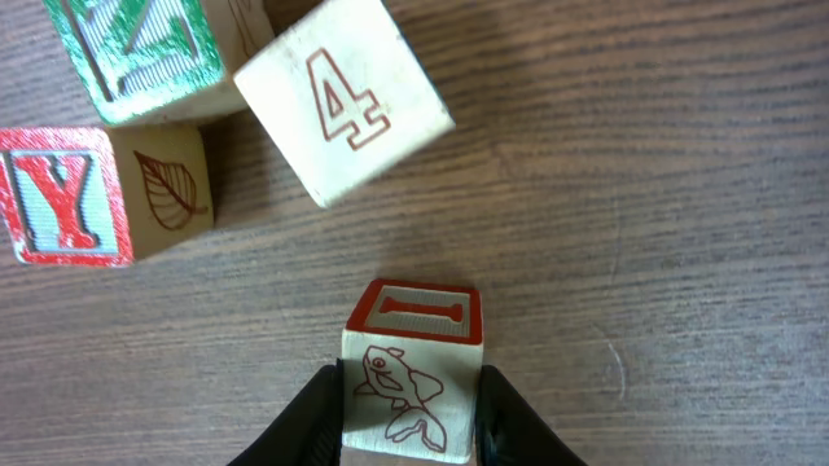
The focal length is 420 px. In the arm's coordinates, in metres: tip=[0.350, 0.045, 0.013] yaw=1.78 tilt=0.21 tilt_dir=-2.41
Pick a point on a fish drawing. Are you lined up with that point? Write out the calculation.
Fish drawing: at (395, 382)
Spot straight below the gripper: (409, 386)
Error right in the picture ≈ -0.002 m
Error up in the picture ≈ 0.004 m
Picture right, in the arm's axes = (cos(yaw), sin(yaw)) = (cos(1.78), sin(1.78)) = (-0.208, 0.978)
Picture up, in the arm's axes = (-sin(yaw), cos(yaw)) = (-0.978, -0.208)
Move = error right × picture right + error up × picture up = -0.002 × (-0.208, 0.978) + 0.004 × (-0.978, -0.208) = (-0.003, -0.003) m
Target = tip + move = (0.350, 0.045) + (-0.003, -0.003) = (0.347, 0.042) m
Distance to move = √((-0.003)² + (-0.003)²) = 0.004 m
Lined up (within 0.02 m)? 0.004 < 0.02, so yes
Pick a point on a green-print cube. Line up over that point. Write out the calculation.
Green-print cube: at (159, 51)
Spot straight below the gripper: (409, 386)
Error right in the picture ≈ -0.046 m
Error up in the picture ≈ 0.070 m
Picture right, in the arm's axes = (cos(yaw), sin(yaw)) = (cos(1.78), sin(1.78)) = (-0.208, 0.978)
Picture up, in the arm's axes = (-sin(yaw), cos(yaw)) = (-0.978, -0.208)
Move = error right × picture right + error up × picture up = -0.046 × (-0.208, 0.978) + 0.070 × (-0.978, -0.208) = (-0.059, -0.060) m
Target = tip + move = (0.350, 0.045) + (-0.059, -0.060) = (0.291, -0.015) m
Distance to move = √((-0.059)² + (-0.060)²) = 0.084 m
Lined up already (within 0.02 m)? 0.084 ≥ 0.02, so no
